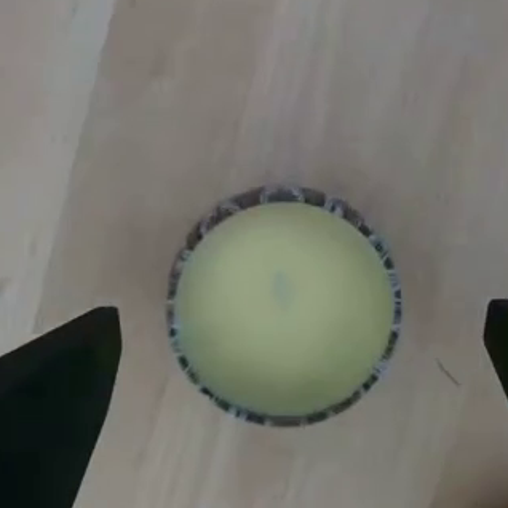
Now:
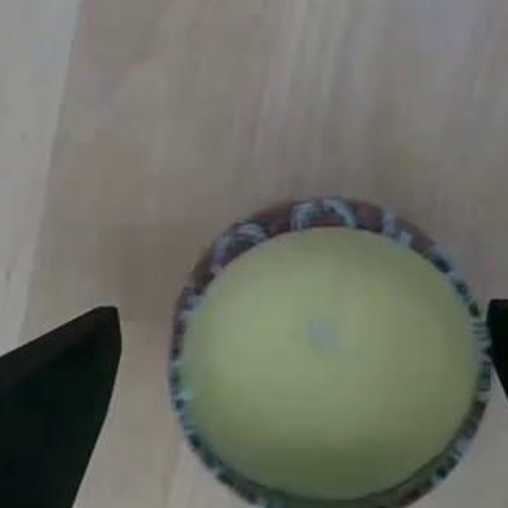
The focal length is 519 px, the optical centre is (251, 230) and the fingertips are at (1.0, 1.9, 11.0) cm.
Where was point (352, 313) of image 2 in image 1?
[303, 267]
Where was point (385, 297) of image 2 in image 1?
[321, 254]
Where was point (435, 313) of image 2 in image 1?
[361, 267]
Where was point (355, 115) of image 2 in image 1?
[311, 124]
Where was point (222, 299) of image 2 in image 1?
[208, 254]
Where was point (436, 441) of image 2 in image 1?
[364, 365]
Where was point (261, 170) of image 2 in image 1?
[237, 164]
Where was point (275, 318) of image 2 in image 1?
[241, 267]
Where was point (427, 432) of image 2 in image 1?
[357, 357]
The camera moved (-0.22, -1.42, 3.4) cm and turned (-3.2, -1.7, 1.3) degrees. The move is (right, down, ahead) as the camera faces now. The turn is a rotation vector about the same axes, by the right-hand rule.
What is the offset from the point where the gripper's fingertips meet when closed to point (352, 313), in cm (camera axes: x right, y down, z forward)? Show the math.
In image 1: (303, 267)
Lens distortion: small
Corrected for the turn = (303, 267) rotated by (3.2, 1.7, -1.3) degrees = (319, 237)
Disparity in y = 237 − 313 = -76 px
Pixels from centre = 237 − 230 = 7 px
Depth = (focal length × move down − pixels from centre × move ahead) / disparity = (519 × (-1.42) − 7 × 3.4) / (-76) = (-736.98 − 23.8) / (-76) = -760.78 / (-76) = 10.0 cm
Right of the camera = (x − centre x) × depth / focal length = (352 − 251) × 10.0 / 519 = 1.9 cm
Down from the camera = (y − centre y) × depth / focal length = (313 − 230) × 10.0 / 519 = 1.6 cm
Offset = (right, down, depth) − fingertips = (1.9, 1.6, 10.0) − (1.0, 1.9, 11.0) = (0.9, -0.3, -1.0) cm
If I closed now, would that point be between the fingertips? yes
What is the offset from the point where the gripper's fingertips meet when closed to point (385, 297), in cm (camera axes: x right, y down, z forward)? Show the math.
In image 1: (321, 254)
Lens distortion: small
Corrected for the turn = (321, 254) rotated by (3.2, 1.7, -1.3) degrees = (337, 223)
Disparity in y = 223 − 297 = -74 px
Pixels from centre = 223 − 230 = -7 px
Depth = (focal length × move down − pixels from centre × move ahead) / disparity = (519 × (-1.42) − (-7) × 3.4) / (-74) = (-736.98 − (-23.8)) / (-74) = -713.18 / (-74) = 9.6 cm
Right of the camera = (x − centre x) × depth / focal length = (385 − 251) × 9.6 / 519 = 2.5 cm
Down from the camera = (y − centre y) × depth / focal length = (297 − 230) × 9.6 / 519 = 1.2 cm
Offset = (right, down, depth) − fingertips = (2.5, 1.2, 9.6) − (1.0, 1.9, 11.0) = (1.5, -0.7, -1.4) cm
If I closed now, would that point be between the fingertips? maybe
